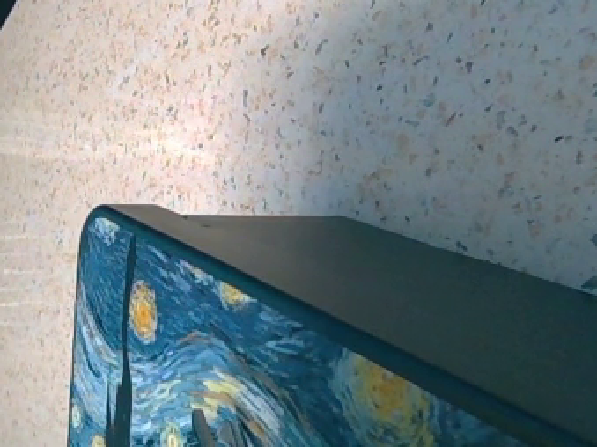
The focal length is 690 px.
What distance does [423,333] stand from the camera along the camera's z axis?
0.095 metres

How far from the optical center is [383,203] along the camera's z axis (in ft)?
0.632

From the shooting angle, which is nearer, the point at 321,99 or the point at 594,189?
the point at 594,189

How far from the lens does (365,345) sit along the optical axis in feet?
0.293

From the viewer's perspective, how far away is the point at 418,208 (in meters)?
0.183

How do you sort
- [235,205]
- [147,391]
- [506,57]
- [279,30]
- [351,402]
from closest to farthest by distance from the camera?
[351,402] → [147,391] → [506,57] → [279,30] → [235,205]

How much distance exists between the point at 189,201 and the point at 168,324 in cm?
15.4

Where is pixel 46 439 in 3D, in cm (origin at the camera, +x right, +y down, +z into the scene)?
(-16.4, 14.1, 43.3)

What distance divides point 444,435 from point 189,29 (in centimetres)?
23.4

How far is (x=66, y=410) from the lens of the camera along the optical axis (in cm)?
40.1

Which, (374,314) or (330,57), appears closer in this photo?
(374,314)

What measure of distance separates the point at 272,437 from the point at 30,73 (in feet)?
1.371

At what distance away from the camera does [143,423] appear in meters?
0.141

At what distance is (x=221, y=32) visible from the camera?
26.0 cm

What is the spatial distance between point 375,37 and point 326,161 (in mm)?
38

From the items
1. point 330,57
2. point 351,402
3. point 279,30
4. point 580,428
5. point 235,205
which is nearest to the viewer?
point 580,428

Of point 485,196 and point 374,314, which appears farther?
point 485,196

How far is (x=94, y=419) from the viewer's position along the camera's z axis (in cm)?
16.2

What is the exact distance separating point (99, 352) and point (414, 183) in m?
0.090

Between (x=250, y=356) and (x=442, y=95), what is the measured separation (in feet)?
0.314

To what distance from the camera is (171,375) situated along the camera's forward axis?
0.130m

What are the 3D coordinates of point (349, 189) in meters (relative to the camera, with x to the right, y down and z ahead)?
(0.014, -0.010, 0.203)

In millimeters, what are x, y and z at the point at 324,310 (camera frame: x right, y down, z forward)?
(4, 12, 98)
